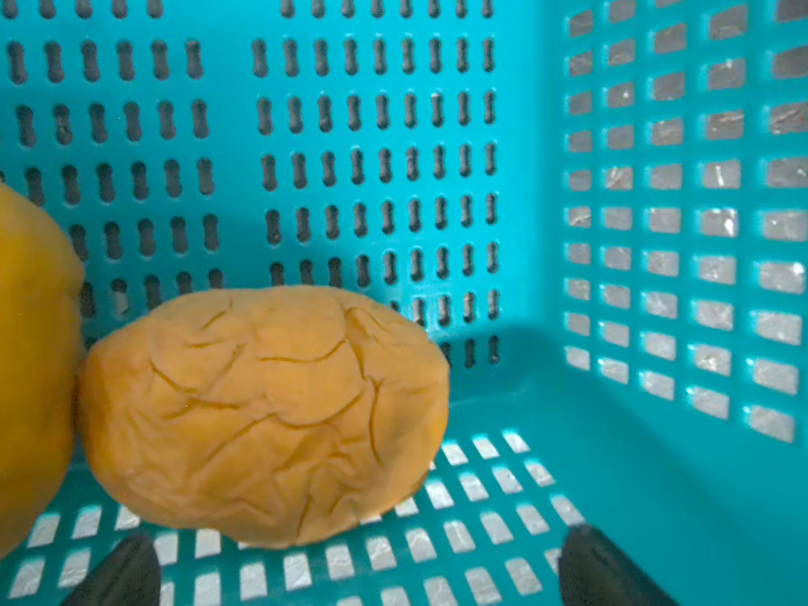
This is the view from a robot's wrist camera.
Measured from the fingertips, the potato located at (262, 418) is 33 mm away.
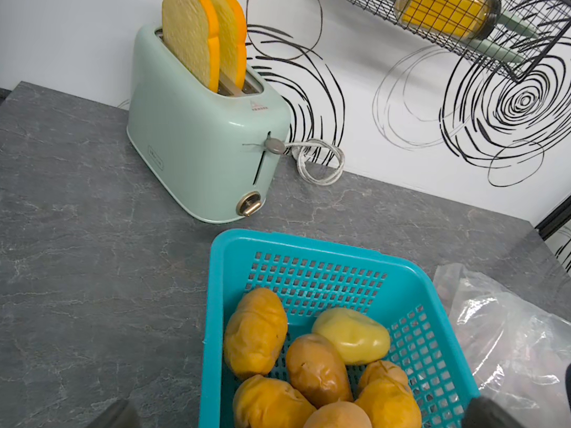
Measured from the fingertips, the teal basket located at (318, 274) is 313 mm away.
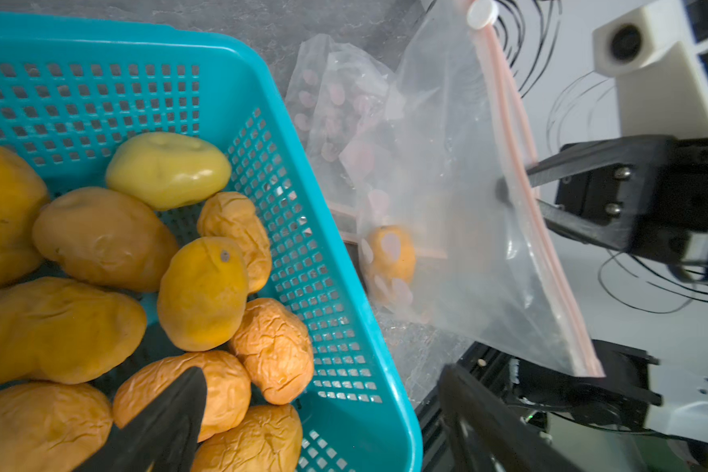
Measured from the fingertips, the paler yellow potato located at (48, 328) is 166 mm away.
